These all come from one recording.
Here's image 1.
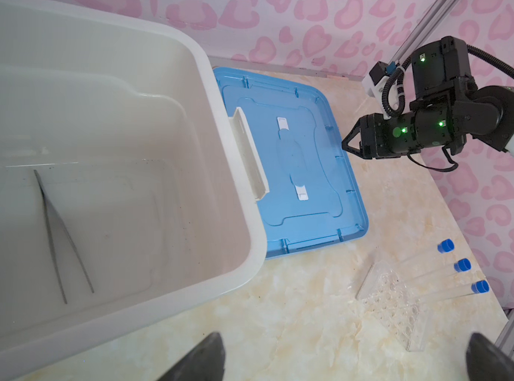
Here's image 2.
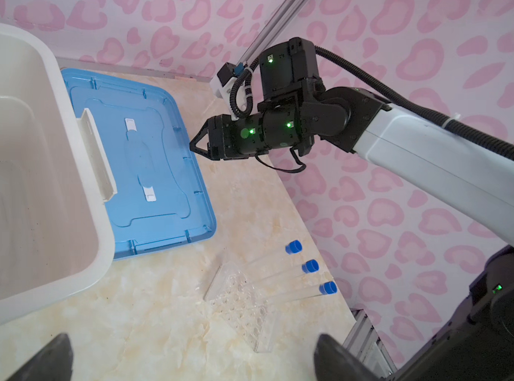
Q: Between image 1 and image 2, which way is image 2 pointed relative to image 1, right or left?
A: right
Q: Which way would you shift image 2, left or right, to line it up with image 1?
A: right
